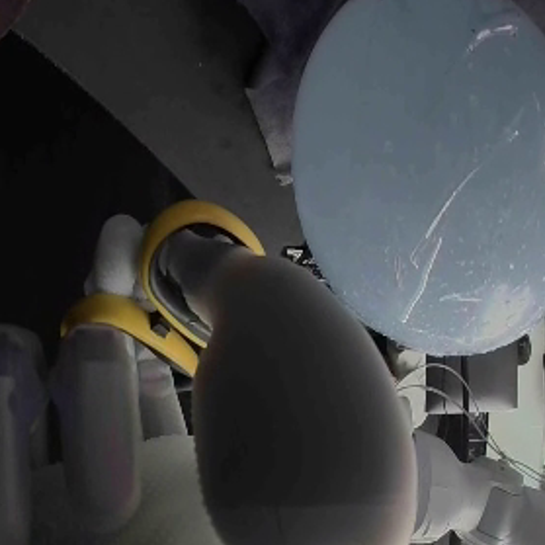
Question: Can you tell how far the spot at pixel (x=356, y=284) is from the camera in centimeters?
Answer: 13.5 cm.

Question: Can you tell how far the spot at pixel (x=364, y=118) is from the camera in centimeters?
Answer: 10.3 cm.

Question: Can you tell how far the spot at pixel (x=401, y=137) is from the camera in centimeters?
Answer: 9.4 cm.

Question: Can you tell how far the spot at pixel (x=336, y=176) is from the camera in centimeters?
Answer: 12.0 cm.

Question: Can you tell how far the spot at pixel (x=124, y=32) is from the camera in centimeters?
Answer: 14.3 cm.

